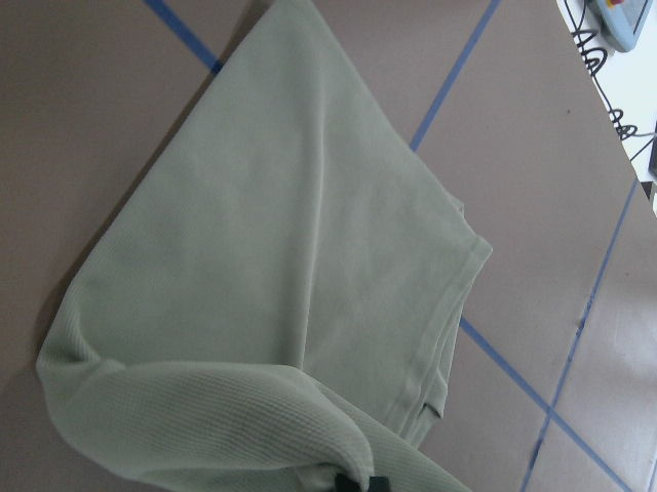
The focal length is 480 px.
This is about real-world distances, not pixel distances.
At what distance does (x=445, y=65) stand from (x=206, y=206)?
0.945 ft

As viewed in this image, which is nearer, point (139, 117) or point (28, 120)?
point (28, 120)

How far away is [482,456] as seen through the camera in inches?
21.13

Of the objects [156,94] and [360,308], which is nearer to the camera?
[156,94]

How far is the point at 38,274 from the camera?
27.3cm

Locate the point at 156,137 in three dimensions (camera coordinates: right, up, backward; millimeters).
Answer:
(-112, 72, -310)

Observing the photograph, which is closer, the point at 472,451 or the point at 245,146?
the point at 245,146

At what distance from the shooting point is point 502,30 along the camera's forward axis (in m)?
0.526

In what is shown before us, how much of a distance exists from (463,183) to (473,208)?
3.0 centimetres

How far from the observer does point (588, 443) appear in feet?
2.269

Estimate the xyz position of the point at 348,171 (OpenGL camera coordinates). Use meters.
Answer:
(0.016, 0.065, -0.402)

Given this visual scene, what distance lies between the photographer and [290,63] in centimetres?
36.1

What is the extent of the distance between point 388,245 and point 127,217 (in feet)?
0.734

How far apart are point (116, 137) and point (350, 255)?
0.658 feet

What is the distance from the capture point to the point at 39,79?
0.885ft

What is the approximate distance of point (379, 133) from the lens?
422 mm

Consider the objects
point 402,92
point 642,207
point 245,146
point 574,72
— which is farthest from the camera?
point 642,207

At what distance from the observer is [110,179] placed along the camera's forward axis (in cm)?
29.4

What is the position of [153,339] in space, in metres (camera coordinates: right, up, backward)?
(-0.115, -0.060, -0.313)

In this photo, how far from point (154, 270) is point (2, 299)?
84 mm

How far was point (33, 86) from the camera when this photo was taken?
0.879ft

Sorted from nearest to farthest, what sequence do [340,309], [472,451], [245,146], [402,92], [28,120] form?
[28,120] → [245,146] → [340,309] → [402,92] → [472,451]

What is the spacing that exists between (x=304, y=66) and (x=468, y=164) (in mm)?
217
